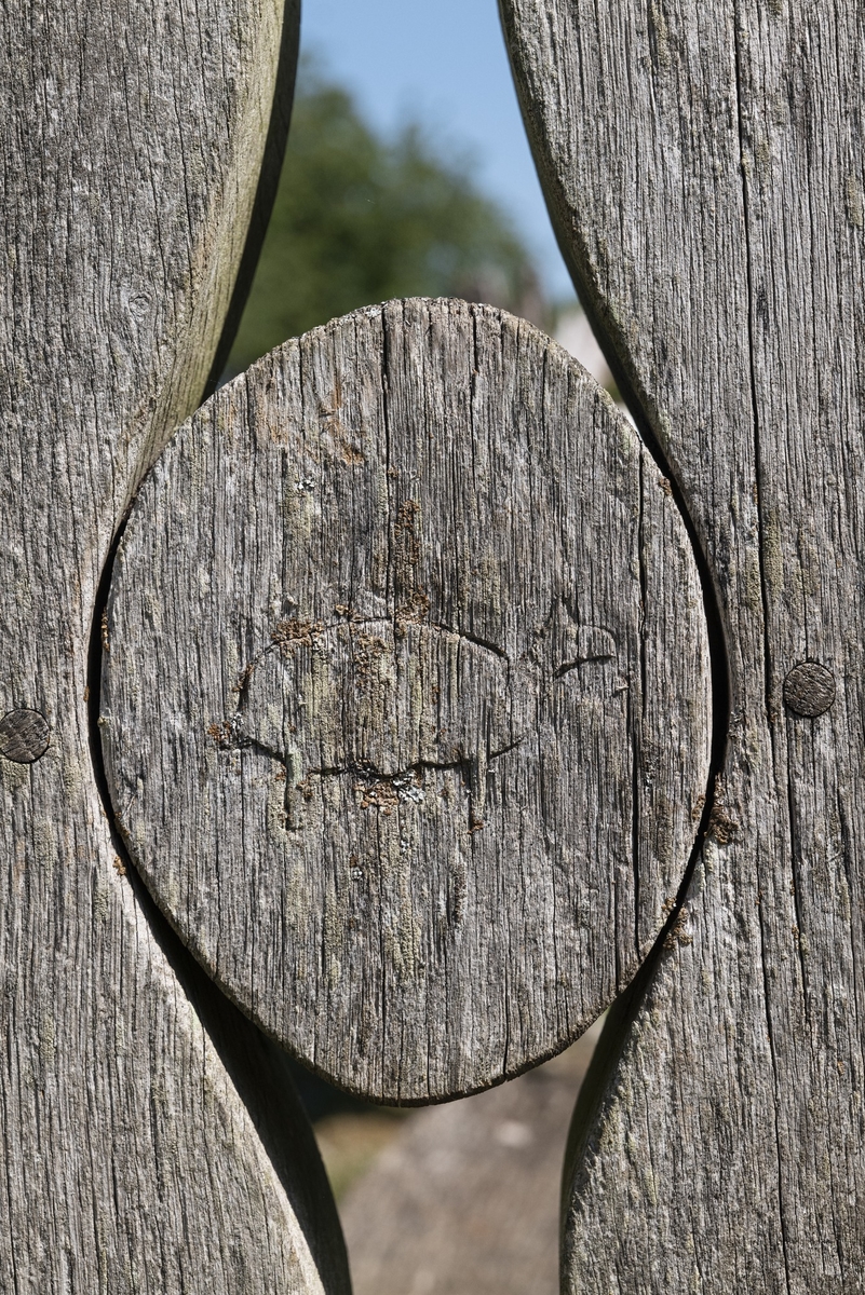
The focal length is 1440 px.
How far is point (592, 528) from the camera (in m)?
0.438
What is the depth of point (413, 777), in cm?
43.9
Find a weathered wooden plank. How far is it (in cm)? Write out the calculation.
Pixel: (410, 695)
Endpoints: (391, 307), (423, 1096)
Size in the image = √((423 − 391)² + (1096 − 307)²) = 790 px
Real size ≈ 24.0 cm
Depth = focal length × real size / size in the image = 1440 × 24.0 / 790 = 43.7 cm
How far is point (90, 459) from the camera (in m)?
0.443
